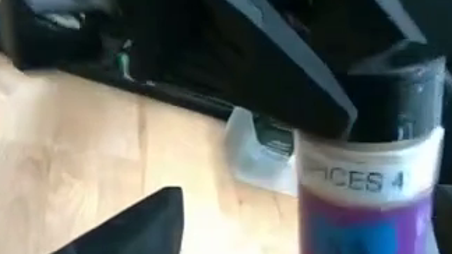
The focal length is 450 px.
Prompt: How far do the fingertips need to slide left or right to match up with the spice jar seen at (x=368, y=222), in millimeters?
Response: I'd say 20 millimeters to the right.

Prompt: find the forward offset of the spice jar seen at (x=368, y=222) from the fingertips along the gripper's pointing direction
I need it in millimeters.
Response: Close to 16 millimeters.

